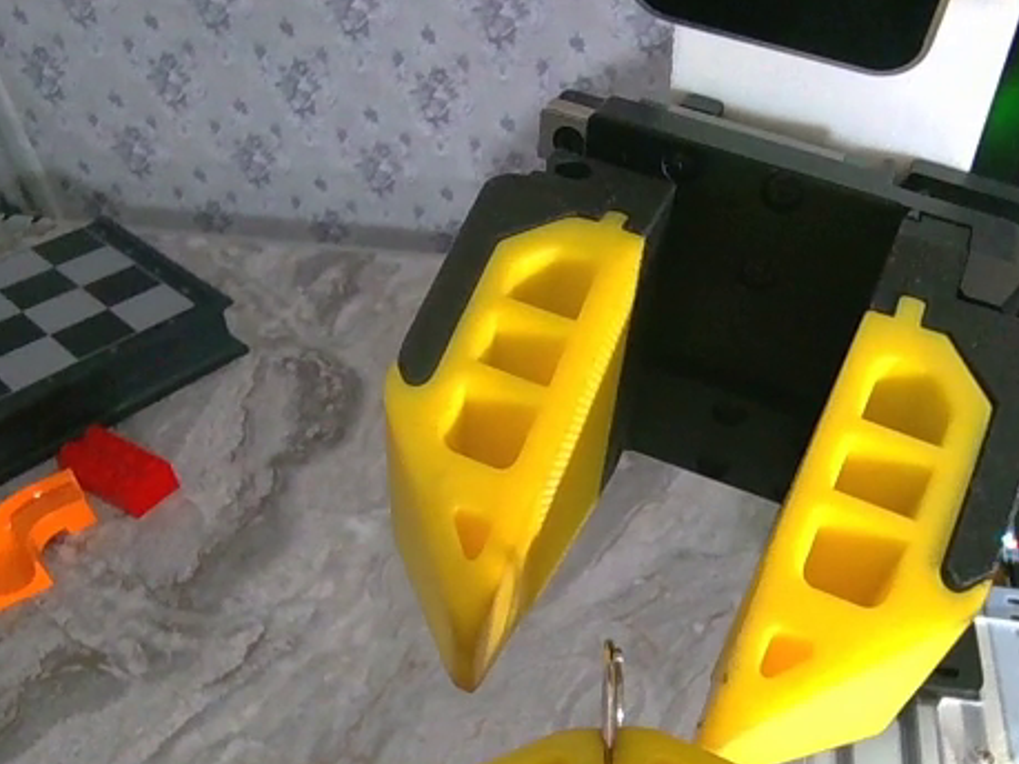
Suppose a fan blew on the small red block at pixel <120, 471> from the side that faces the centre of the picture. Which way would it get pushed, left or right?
Left

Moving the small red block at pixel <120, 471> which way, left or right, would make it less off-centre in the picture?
Right

